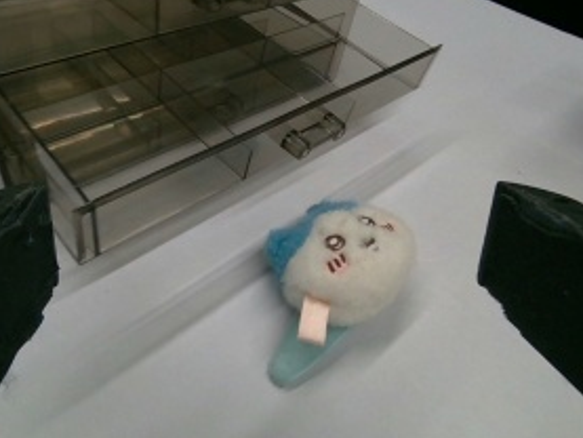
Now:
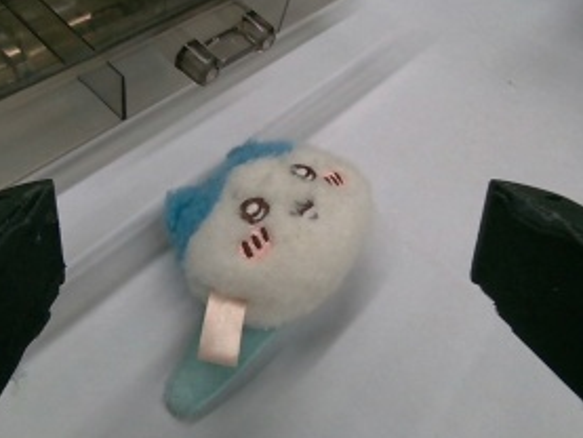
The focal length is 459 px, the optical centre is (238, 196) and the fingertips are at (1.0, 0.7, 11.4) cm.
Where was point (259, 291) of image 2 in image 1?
[340, 295]
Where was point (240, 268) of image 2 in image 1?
[327, 278]
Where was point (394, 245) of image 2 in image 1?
[431, 284]
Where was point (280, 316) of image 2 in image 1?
[353, 316]
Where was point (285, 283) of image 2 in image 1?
[357, 290]
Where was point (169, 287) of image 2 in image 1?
[268, 298]
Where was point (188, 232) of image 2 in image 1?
[288, 256]
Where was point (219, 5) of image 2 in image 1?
[312, 109]
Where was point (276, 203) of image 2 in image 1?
[349, 238]
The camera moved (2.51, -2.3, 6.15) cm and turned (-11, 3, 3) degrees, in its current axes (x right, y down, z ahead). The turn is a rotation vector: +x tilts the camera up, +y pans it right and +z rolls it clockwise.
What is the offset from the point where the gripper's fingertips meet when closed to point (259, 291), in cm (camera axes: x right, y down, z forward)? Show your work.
Match in image 1: (340, 295)
Lens distortion: small
With the camera's turn undone = (340, 295) rotated by (11, -3, -3) degrees = (316, 200)
Disparity in y = 200 - 291 = -91 px
Pixels from centre = 200 - 196 = 4 px
Depth = (focal length * move down - pixels from centre * move ahead) / disparity = (459 * (-2.3) - 4 * 6.15) / (-91) = (-1055.7 - 24.6) / (-91) = -1080.3 / (-91) = 11.9 cm
Right of the camera = (x - centre x) * depth / focal length = (259 - 238) * 11.9 / 459 = 0.5 cm
Down from the camera = (y - centre y) * depth / focal length = (291 - 196) * 11.9 / 459 = 2.5 cm
From the fingertips = (right, down, depth) - fingertips = (0.5, 2.5, 11.9) - (1.0, 0.7, 11.4) = (-0.5, 1.8, 0.5) cm
Between the fingers? no
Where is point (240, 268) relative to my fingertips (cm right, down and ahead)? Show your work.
Match in image 1: (327, 278)
Lens distortion: small
With the camera's turn undone = (327, 278) rotated by (11, -3, -3) degrees = (303, 185)
Disparity in y = 185 - 268 = -83 px
Pixels from centre = 185 - 196 = -11 px
Depth = (focal length * move down - pixels from centre * move ahead) / disparity = (459 * (-2.3) - (-11) * 6.15) / (-83) = (-1055.7 - (-67.65)) / (-83) = -988.05 / (-83) = 11.9 cm
Right of the camera = (x - centre x) * depth / focal length = (240 - 238) * 11.9 / 459 = 0.1 cm
Down from the camera = (y - centre y) * depth / focal length = (268 - 196) * 11.9 / 459 = 1.9 cm
From the fingertips = (right, down, depth) - fingertips = (0.1, 1.9, 11.9) - (1.0, 0.7, 11.4) = (-0.9, 1.2, 0.5) cm
Between the fingers? maybe
